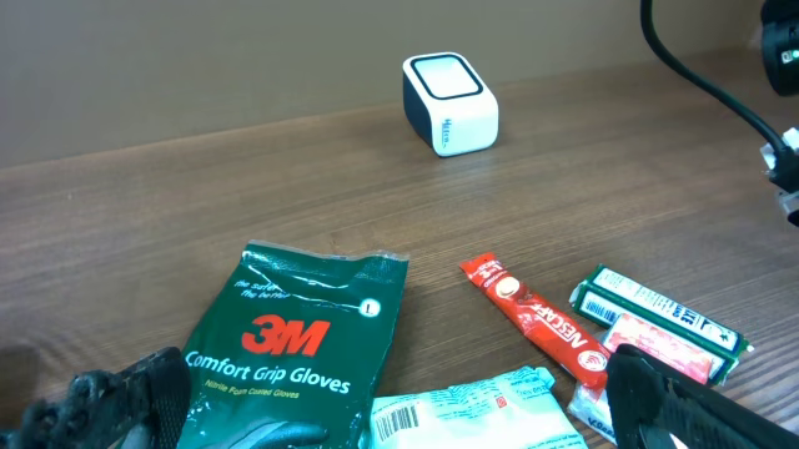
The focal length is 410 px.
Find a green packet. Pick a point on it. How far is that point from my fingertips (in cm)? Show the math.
Where the fingertips would meet: pixel (397, 368), depth ~ 9.5 cm
Green packet: pixel (290, 343), depth ~ 25.9 cm
Ahead = object depth - fingertip depth = 25.9 - 9.5 = 16.4 cm
Right of the fingertips ~ -7.0 cm
Down from the fingertips ~ 4.2 cm
Straight-line distance = sqrt(ahead**2 + right**2 + down**2) = sqrt(16.4**2 + (-7.0)**2 + 4.2**2) = 18.3 cm
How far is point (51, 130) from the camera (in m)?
0.49
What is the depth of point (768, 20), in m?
0.27
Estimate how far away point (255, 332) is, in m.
0.27
